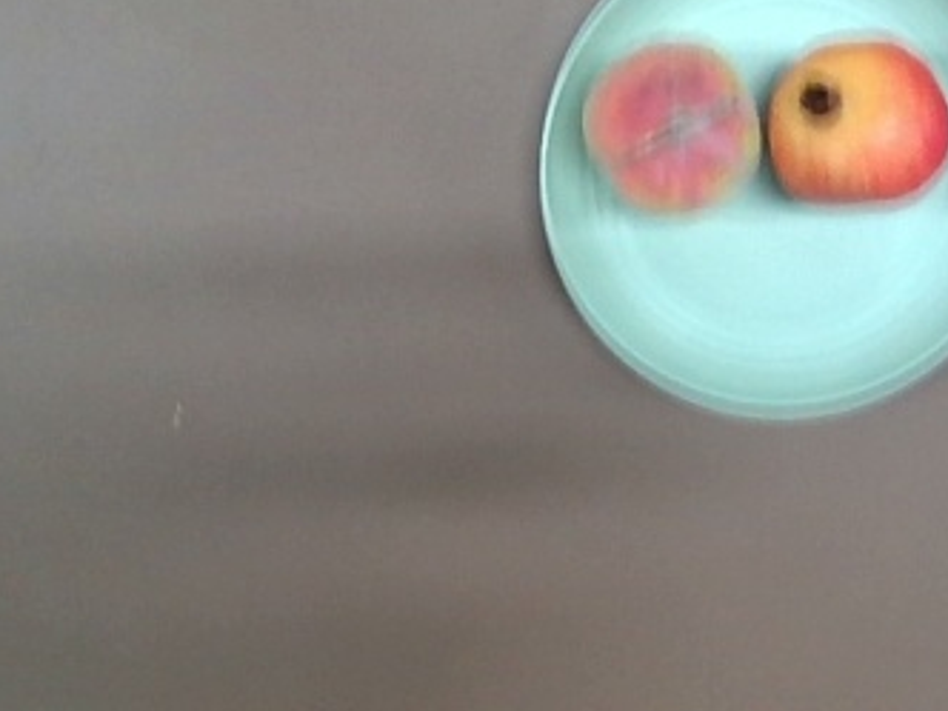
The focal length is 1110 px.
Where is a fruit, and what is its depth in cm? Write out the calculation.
Position in the image: (672, 112)
Opposite edges: (630, 54), (713, 200)
Span in pixels = sqrt((713 - 630)^2 + (200 - 54)^2) = 168 px
Physical span ≈ 6.9 cm
Distance = focal length * physical span / span in pixels = 1110 * 6.9 / 168 = 45.6 cm
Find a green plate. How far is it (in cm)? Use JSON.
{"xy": [766, 306], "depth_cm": 53.9}
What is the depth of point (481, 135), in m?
0.534
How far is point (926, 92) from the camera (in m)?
0.438
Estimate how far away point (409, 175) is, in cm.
54.2
